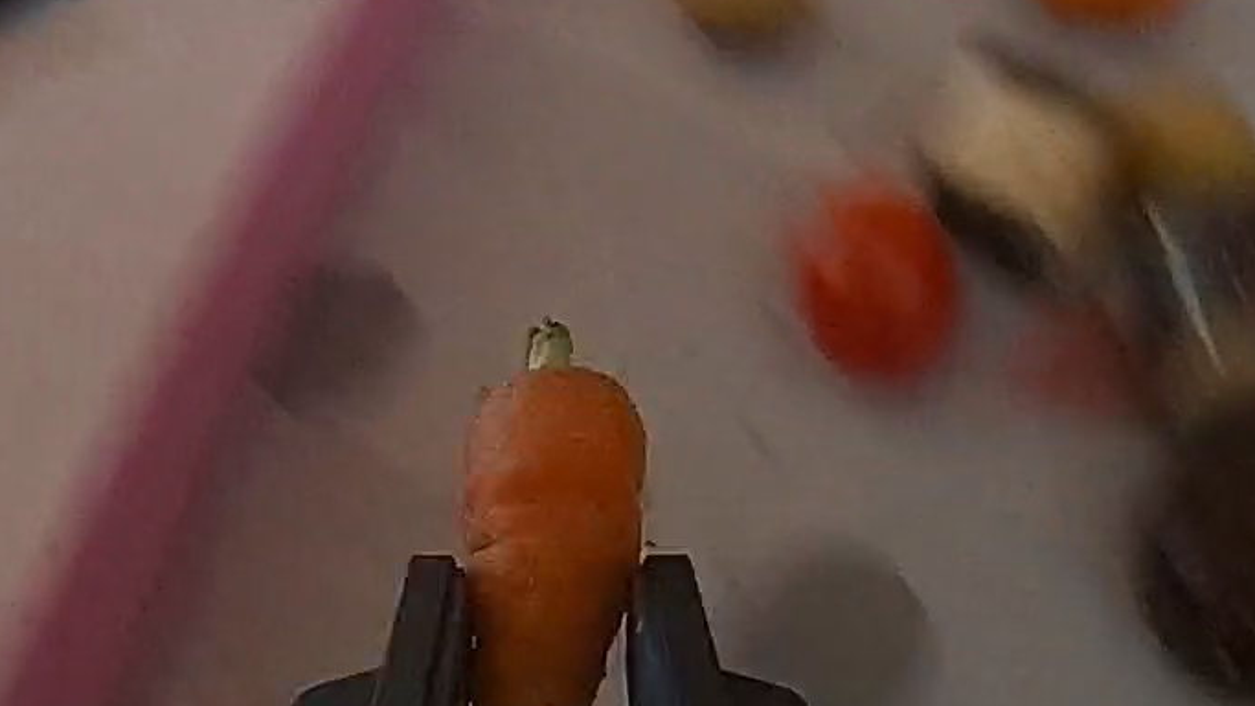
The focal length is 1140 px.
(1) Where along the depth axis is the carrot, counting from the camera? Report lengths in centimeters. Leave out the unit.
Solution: 11.6
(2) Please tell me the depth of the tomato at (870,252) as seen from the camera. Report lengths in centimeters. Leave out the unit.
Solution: 16.2
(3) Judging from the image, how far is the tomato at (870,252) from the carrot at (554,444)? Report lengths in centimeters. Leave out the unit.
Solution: 6.9
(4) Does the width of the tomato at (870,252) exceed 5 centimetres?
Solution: Nope.
